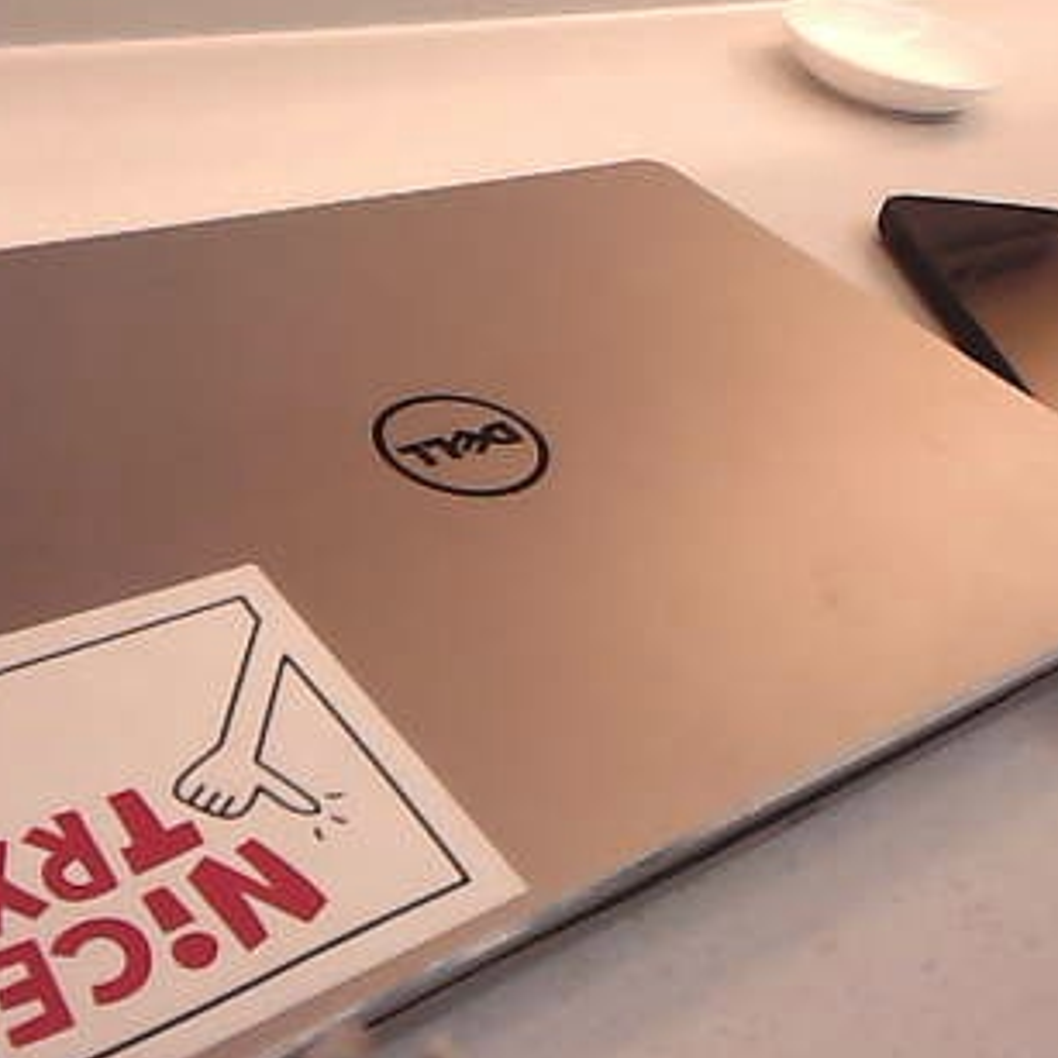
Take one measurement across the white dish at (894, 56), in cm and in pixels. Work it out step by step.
Physical span ≈ 9.3 cm
Edge pixels: (786, 26), (999, 84)
Span in pixels = √((999 − 786)² + (84 − 26)²) = 221 px
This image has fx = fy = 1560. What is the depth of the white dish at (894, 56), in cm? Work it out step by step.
Distance = focal length × physical span ÷ span in pixels = 1560 × 9.3 ÷ 221 = 65.6 cm
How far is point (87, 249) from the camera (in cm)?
39.2
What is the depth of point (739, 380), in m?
0.401
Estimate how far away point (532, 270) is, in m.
0.430
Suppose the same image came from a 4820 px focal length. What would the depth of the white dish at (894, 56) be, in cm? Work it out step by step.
Distance = focal length × physical span ÷ span in pixels = 4820 × 9.3 ÷ 221 = 202.8 cm
